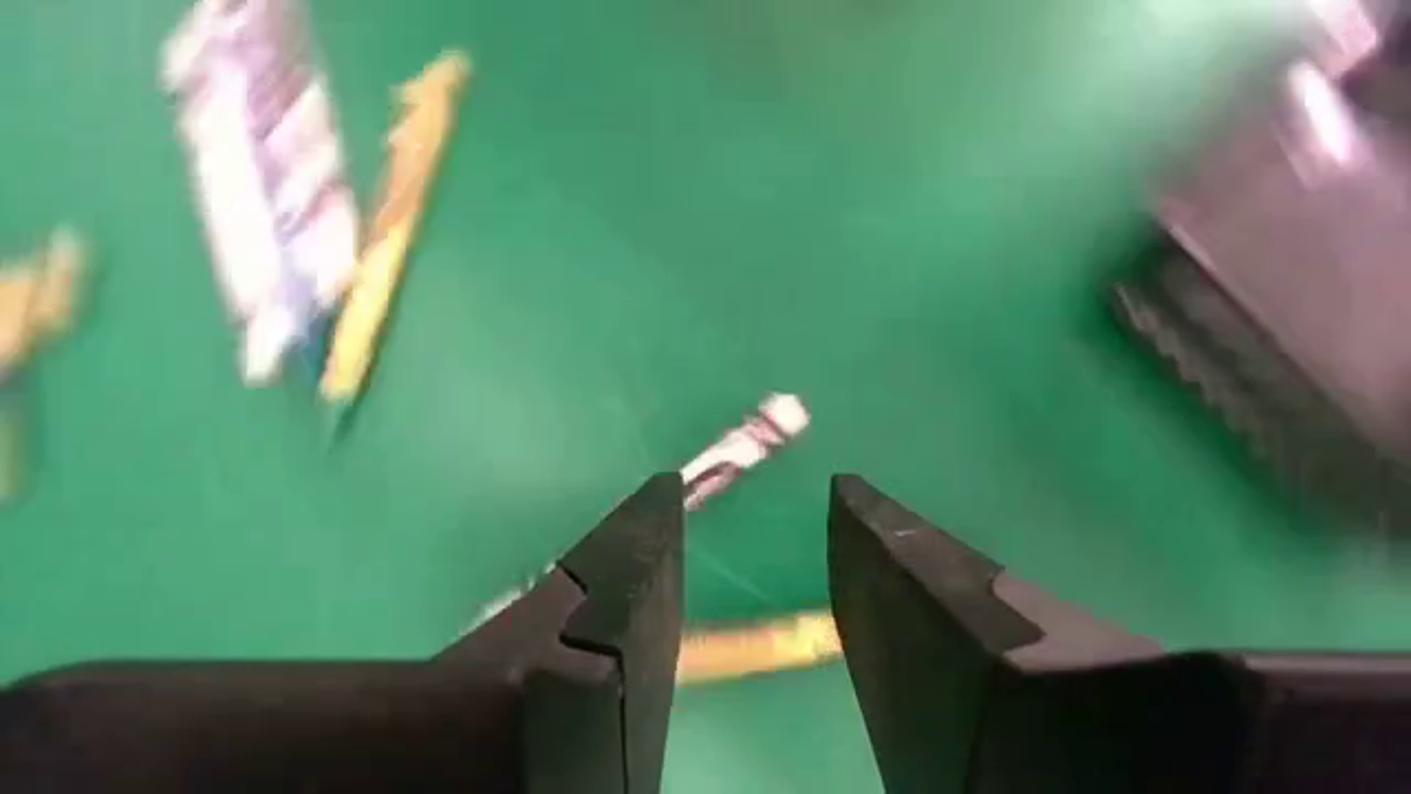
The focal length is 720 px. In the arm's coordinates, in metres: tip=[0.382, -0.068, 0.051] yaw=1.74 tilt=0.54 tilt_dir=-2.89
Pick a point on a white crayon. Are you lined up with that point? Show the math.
White crayon: pixel (741, 442)
Going straight down, the gripper lands at: (760, 515)
Offset right in the image ≈ -0.003 m
Offset up in the image ≈ 0.016 m
Image right, in the arm's axes = (cos(yaw), sin(yaw)) = (cos(1.74), sin(1.74)) = (-0.168, 0.986)
Image up, in the arm's axes = (-sin(yaw), cos(yaw)) = (-0.986, -0.168)
Move = offset right × image right + offset up × image up = -0.003 × (-0.168, 0.986) + 0.016 × (-0.986, -0.168) = (-0.015, -0.006) m
Target = tip + move = (0.382, -0.068) + (-0.015, -0.006) = (0.367, -0.074) m
Length of the move = √((-0.015)² + (-0.006)²) = 0.016 m
Lined up (within 0.02 m)? 0.016 < 0.02, so yes
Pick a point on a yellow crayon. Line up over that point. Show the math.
Yellow crayon: pixel (750, 647)
Going straight down, the gripper lands at: (760, 515)
Offset right in the image ≈ -0.002 m
Offset up in the image ≈ -0.028 m
Image right, in the arm's axes = (cos(yaw), sin(yaw)) = (cos(1.74), sin(1.74)) = (-0.168, 0.986)
Image up, in the arm's axes = (-sin(yaw), cos(yaw)) = (-0.986, -0.168)
Move = offset right × image right + offset up × image up = -0.002 × (-0.168, 0.986) + (-0.028) × (-0.986, -0.168) = (0.028, 0.003) m
Target = tip + move = (0.382, -0.068) + (0.028, 0.003) = (0.410, -0.065) m
Length of the move = √(0.028² + 0.003²) = 0.028 m
Lined up before the move (within 0.02 m)? 0.028 ≥ 0.02, so no
